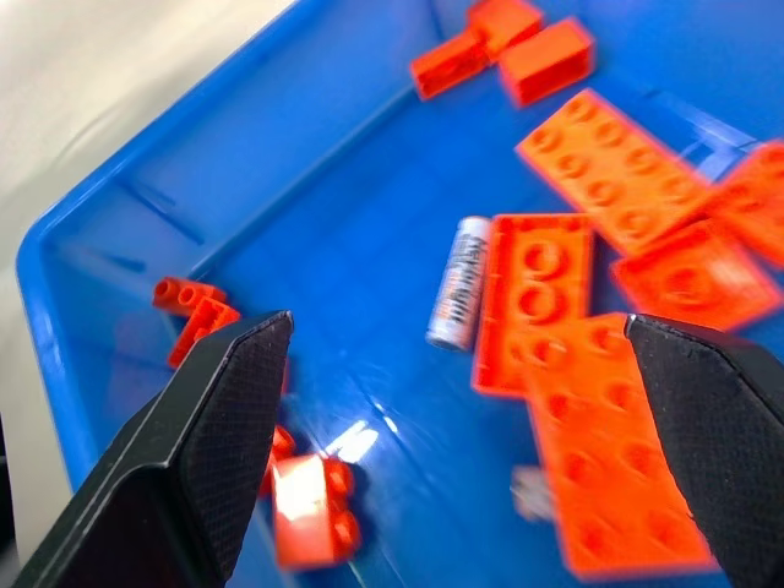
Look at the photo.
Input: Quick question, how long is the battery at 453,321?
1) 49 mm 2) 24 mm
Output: 1
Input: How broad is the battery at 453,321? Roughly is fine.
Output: 14 mm
